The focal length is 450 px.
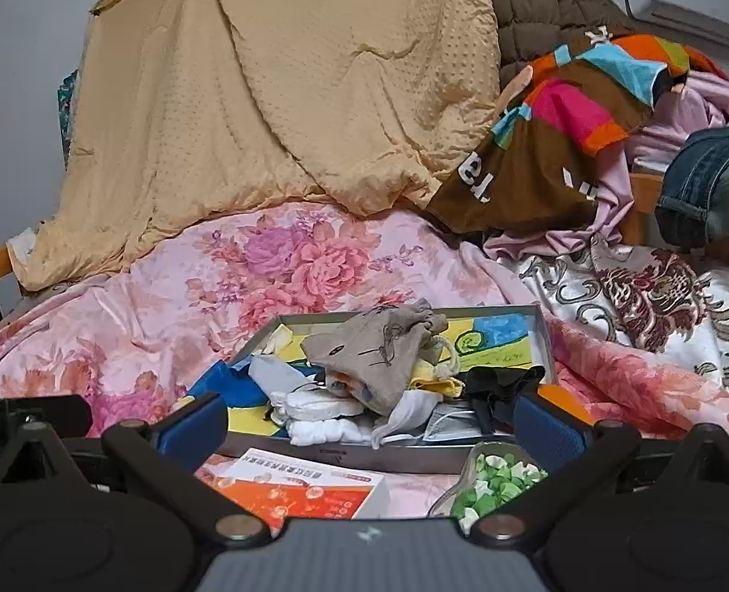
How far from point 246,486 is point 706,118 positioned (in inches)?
34.36

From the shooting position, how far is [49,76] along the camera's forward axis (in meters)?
1.13

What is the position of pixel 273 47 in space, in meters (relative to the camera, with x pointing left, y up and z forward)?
(0.247, 0.664, 1.052)

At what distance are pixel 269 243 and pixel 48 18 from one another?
4.286 ft

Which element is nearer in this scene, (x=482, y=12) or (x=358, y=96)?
(x=482, y=12)

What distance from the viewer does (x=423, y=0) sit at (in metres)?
0.98

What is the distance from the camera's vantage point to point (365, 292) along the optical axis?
737 mm

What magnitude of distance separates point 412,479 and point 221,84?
3.510 feet

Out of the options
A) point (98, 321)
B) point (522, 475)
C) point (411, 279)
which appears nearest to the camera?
point (522, 475)

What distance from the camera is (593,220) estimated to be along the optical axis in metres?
0.59

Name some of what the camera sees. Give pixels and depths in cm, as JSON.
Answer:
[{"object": "tray", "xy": [341, 454], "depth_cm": 35.5}, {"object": "pouch", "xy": [377, 349], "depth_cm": 35.4}]

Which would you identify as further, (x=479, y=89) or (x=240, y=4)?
(x=240, y=4)

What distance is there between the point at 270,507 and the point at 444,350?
0.21 m

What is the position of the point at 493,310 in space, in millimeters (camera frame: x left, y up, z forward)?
(-163, -19, 550)

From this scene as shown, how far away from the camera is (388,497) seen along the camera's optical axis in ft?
1.01

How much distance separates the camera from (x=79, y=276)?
0.79 metres

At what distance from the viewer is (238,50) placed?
1.04m

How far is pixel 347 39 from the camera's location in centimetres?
108.5
